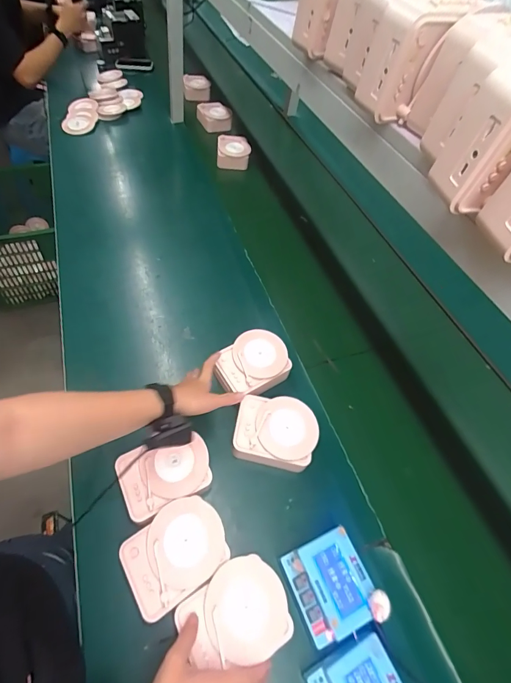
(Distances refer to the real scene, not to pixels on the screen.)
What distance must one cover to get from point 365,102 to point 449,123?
0.12m

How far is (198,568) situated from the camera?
1.612ft

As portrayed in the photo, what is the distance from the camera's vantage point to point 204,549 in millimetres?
504

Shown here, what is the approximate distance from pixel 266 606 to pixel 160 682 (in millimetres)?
141

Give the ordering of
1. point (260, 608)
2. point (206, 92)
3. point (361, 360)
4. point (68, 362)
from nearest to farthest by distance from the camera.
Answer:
point (260, 608) → point (361, 360) → point (68, 362) → point (206, 92)

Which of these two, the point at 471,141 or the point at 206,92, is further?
the point at 206,92

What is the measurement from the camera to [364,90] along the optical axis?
1.190 ft

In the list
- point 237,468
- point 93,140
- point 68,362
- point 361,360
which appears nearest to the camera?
point 237,468

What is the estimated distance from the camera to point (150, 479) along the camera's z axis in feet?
1.75

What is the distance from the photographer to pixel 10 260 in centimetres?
135.0

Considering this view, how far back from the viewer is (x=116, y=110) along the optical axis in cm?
116.7

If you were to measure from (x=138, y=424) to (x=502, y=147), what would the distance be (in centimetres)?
47.0

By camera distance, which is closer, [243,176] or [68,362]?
[68,362]

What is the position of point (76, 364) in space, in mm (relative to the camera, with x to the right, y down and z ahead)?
(-429, 53, 834)

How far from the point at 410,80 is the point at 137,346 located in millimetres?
707

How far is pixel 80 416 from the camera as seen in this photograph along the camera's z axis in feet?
1.33

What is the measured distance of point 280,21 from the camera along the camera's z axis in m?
0.61

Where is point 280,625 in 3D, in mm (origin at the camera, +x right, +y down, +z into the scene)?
(29, 344, 475)

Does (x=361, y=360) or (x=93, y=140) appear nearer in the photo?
(x=361, y=360)

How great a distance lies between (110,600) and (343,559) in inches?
12.31

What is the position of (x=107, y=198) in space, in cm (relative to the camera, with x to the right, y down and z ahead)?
(-41.8, -40.5, 94.8)

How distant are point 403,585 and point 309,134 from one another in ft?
4.70

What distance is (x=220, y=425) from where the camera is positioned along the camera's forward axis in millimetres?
622
